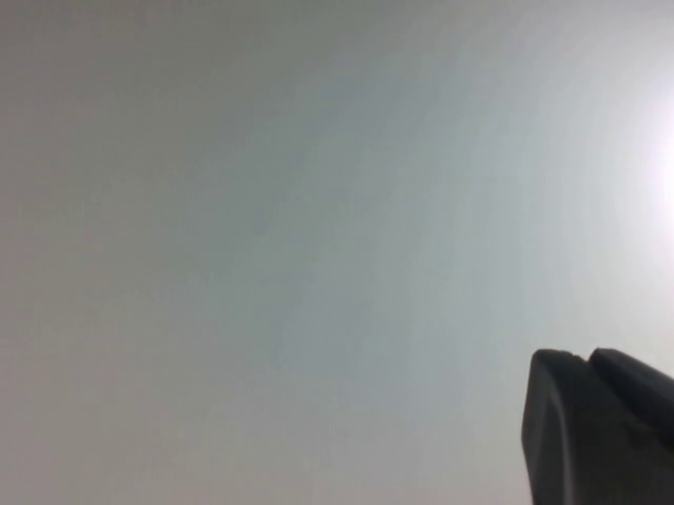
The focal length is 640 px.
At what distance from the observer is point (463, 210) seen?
500 millimetres
